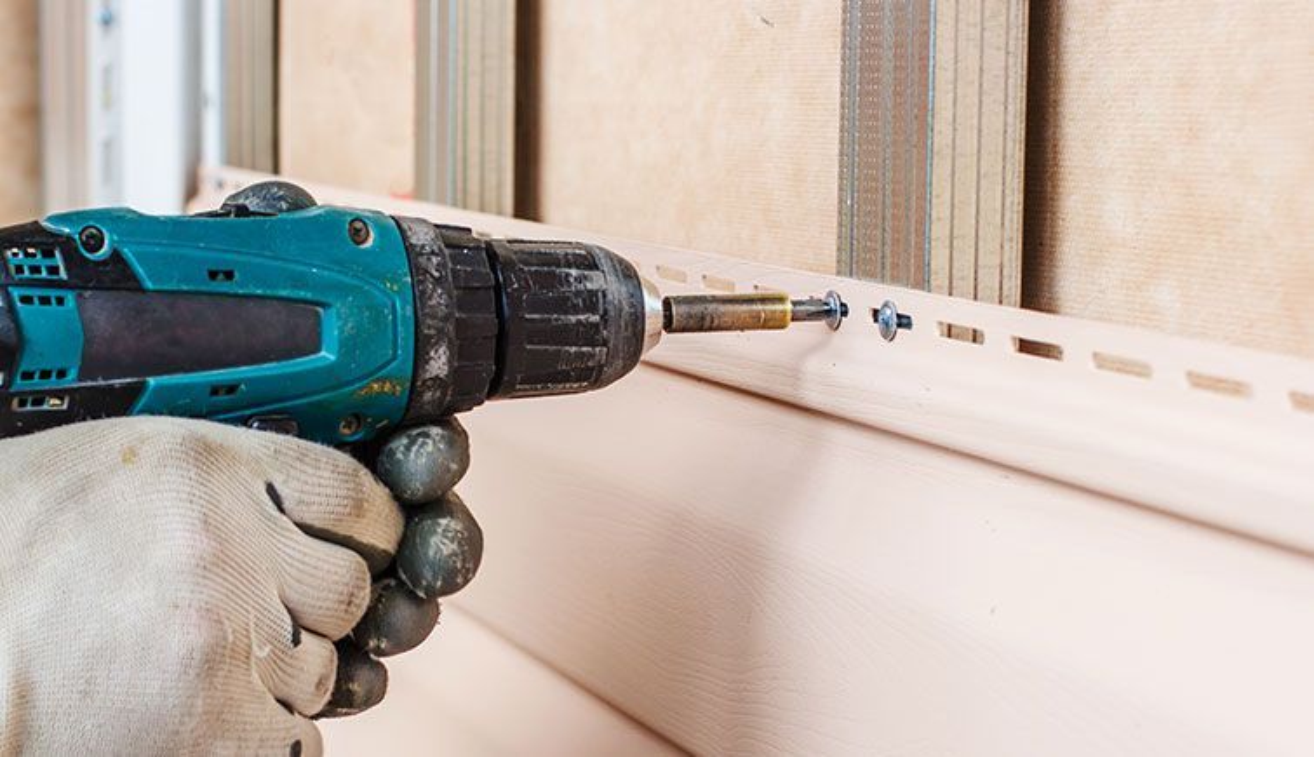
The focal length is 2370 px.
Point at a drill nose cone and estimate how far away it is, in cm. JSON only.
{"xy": [651, 315], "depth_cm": 67.6}
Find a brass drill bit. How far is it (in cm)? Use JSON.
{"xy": [747, 312], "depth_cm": 68.7}
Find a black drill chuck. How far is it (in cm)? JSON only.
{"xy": [517, 319], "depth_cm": 65.9}
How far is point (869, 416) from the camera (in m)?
0.68
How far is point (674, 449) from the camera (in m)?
0.77
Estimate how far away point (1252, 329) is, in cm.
60.5
